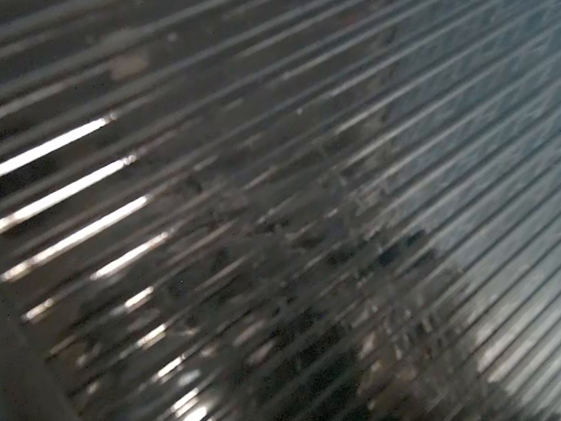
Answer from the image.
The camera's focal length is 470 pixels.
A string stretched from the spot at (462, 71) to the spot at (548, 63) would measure 3 centimetres.
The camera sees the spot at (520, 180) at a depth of 12 centimetres.
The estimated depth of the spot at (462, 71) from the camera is 11 centimetres.
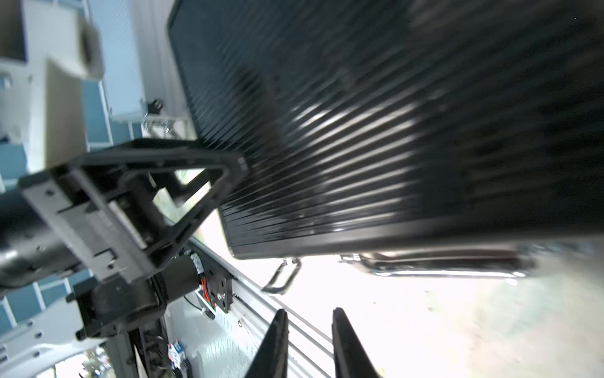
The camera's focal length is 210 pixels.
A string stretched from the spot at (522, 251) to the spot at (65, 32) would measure 24 centimetres.
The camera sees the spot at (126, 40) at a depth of 24 centimetres.
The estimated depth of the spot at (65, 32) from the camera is 10 centimetres.
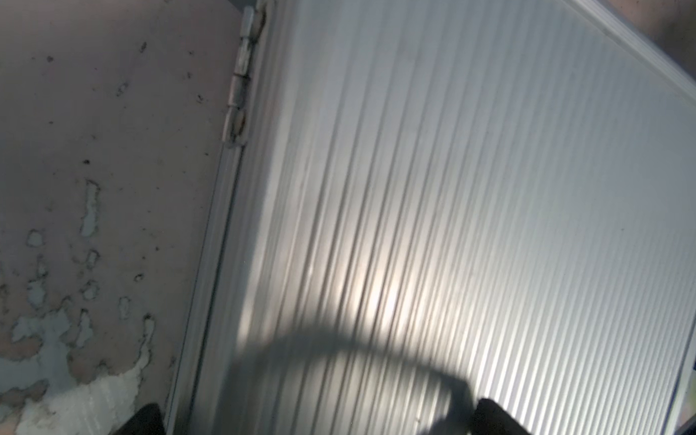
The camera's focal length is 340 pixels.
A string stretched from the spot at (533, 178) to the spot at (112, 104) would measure 12 centimetres.
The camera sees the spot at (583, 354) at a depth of 12 centimetres.
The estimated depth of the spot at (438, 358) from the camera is 9 centimetres.
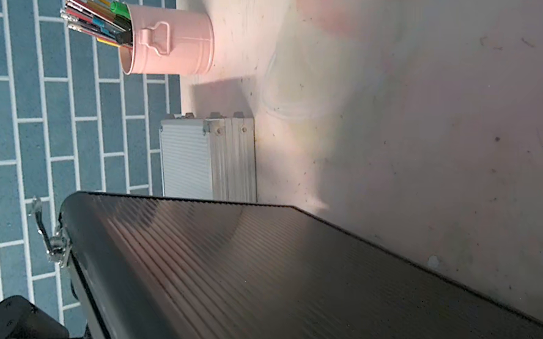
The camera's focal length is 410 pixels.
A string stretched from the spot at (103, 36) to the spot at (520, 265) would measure 56 centimetres.
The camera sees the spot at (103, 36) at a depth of 59 centimetres.
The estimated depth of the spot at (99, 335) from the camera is 17 centimetres.
